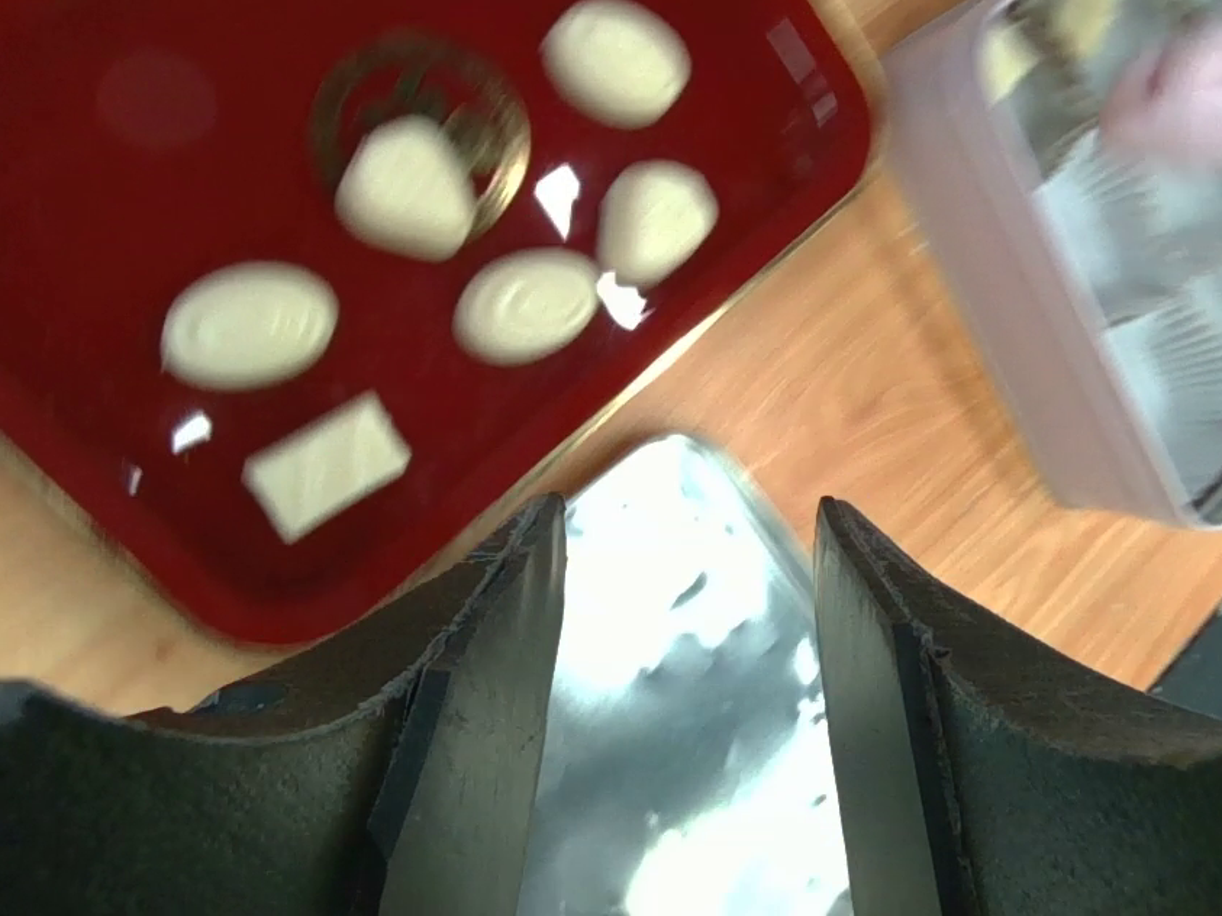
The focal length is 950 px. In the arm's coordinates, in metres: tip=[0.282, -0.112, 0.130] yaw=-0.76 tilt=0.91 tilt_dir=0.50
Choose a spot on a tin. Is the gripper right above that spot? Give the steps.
Tin: at (996, 286)
Spot straight below the gripper: (527, 460)
Error right in the picture: about 0.144 m
Error up in the picture: about 0.054 m
Picture right, in the arm's axes = (cos(yaw), sin(yaw)) = (cos(-0.76), sin(-0.76)) = (0.725, -0.689)
Picture up, in the arm's axes = (-sin(yaw), cos(yaw)) = (0.689, 0.725)
Move = error right * picture right + error up * picture up = 0.144 * (0.725, -0.689) + 0.054 * (0.689, 0.725) = (0.142, -0.060) m
New position = tip + move = (0.282, -0.112) + (0.142, -0.060) = (0.424, -0.172) m
Distance to move = sqrt(0.142^2 + (-0.060)^2) = 0.154 m
Lined up (within 0.02 m)? 0.154 >= 0.02, so no
